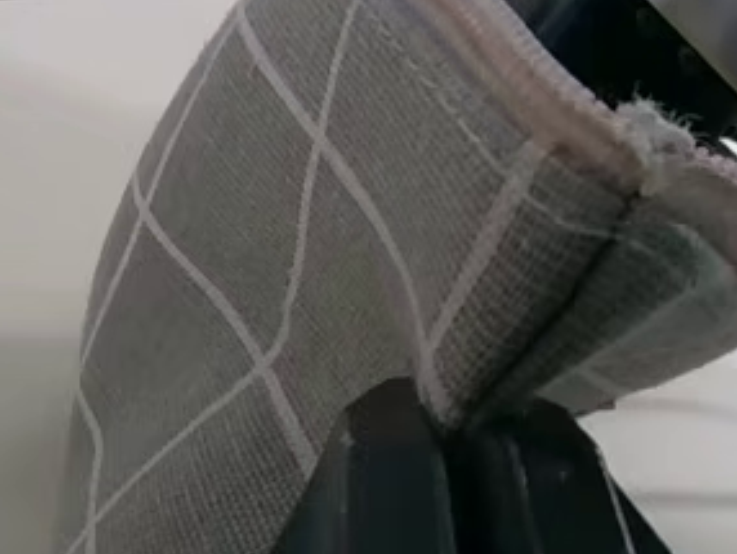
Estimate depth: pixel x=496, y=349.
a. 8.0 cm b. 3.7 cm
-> a
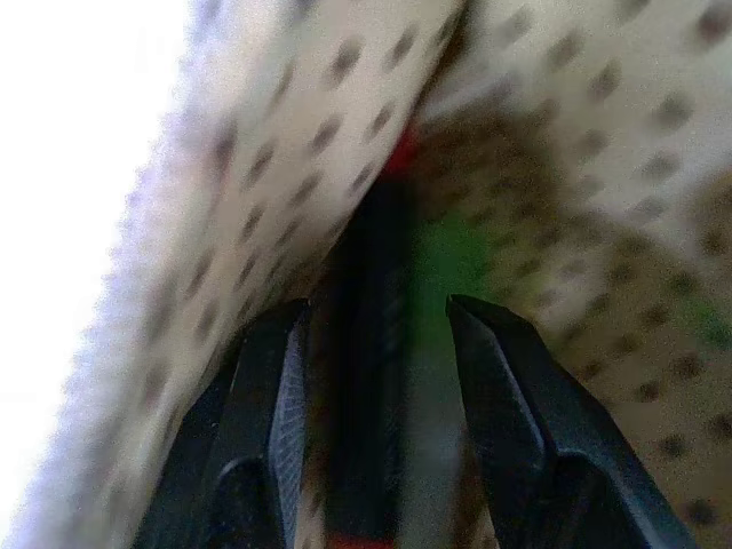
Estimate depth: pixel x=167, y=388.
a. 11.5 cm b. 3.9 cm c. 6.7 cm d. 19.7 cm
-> c
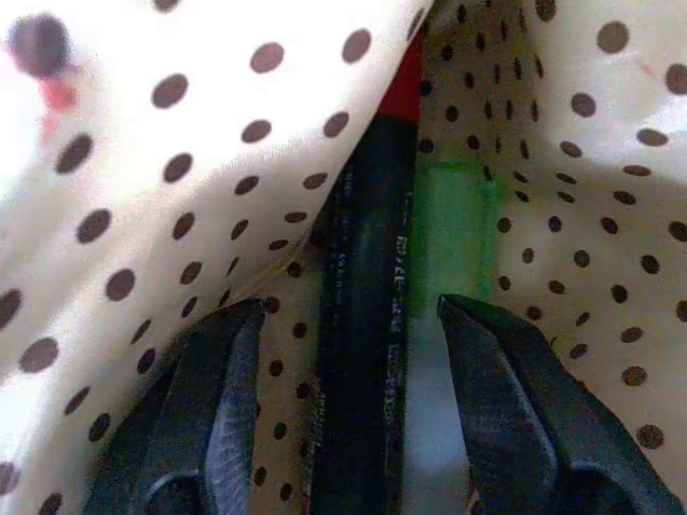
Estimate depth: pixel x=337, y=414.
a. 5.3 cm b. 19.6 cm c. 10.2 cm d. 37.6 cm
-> c
